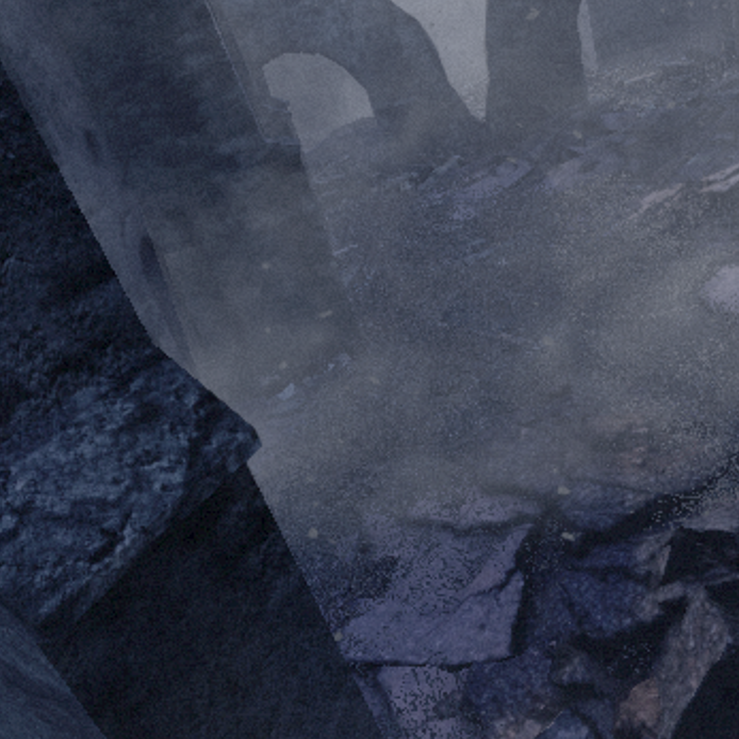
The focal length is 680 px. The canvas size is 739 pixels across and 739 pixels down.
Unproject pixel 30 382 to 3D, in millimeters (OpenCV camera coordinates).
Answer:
(-739, 25, 1478)

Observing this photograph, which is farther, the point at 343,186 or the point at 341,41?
the point at 343,186

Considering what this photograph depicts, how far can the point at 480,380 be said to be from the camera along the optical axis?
550 cm

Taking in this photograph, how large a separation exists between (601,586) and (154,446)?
2.29m

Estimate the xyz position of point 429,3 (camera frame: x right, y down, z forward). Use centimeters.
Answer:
(300, -1870, 3388)

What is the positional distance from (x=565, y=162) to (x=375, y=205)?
2.93 metres

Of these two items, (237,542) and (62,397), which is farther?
(237,542)

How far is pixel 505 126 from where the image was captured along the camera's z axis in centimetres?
1165

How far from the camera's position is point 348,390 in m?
5.92

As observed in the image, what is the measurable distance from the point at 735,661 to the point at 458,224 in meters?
7.09

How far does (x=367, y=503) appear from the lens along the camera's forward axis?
457 cm

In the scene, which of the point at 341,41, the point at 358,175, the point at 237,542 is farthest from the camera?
the point at 358,175

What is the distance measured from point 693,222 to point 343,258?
4534 millimetres

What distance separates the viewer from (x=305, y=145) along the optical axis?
1946 centimetres

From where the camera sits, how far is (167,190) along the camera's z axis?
605 cm

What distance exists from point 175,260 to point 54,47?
6.51ft

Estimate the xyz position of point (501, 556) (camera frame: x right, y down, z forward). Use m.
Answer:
(0.66, 0.93, 3.49)

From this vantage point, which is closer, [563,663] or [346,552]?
[563,663]

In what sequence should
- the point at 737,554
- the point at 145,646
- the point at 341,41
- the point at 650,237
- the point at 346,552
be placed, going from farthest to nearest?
1. the point at 341,41
2. the point at 650,237
3. the point at 346,552
4. the point at 737,554
5. the point at 145,646

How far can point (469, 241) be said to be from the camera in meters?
8.31

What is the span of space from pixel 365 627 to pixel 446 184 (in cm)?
841

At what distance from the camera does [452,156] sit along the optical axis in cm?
1186

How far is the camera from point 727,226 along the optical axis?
651cm
